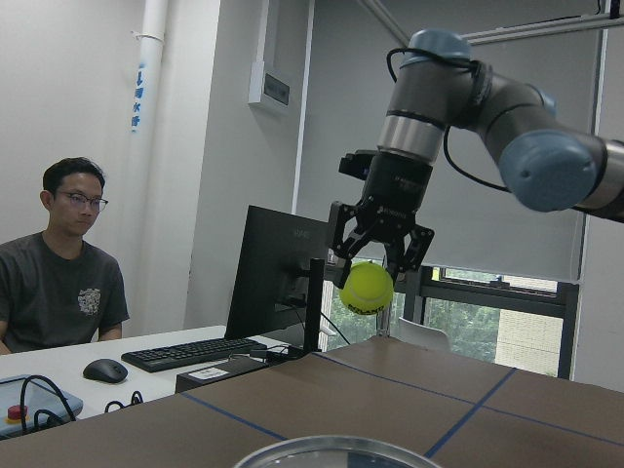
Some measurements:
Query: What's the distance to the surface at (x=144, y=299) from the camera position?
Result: 8.1 feet
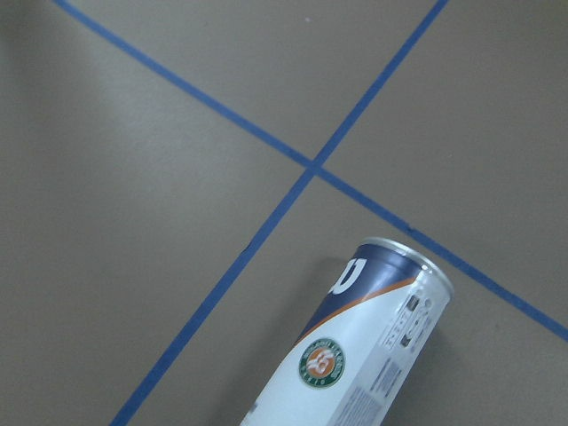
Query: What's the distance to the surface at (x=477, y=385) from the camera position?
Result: 1.1 feet
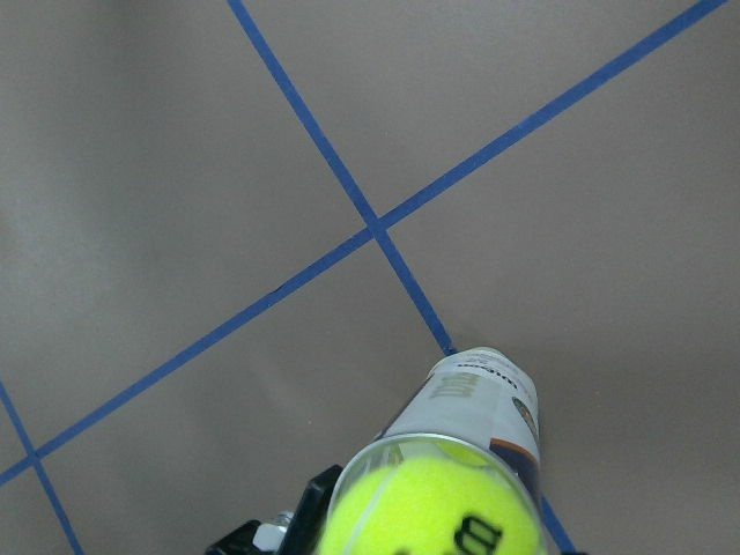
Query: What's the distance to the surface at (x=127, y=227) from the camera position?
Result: 1.5 feet
